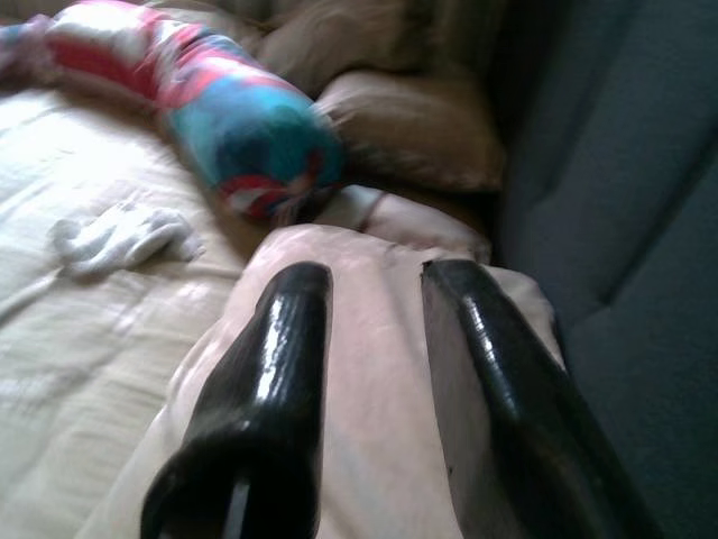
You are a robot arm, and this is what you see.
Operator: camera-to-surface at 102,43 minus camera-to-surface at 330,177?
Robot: The surface at 102,43 sits 18 cm further back.
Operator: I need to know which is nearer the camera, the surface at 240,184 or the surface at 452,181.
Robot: The surface at 240,184, it seems.
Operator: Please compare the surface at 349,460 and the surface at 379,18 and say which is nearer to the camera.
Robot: Looks like the surface at 349,460.
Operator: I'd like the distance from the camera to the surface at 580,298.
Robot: Somewhere near 48 cm.
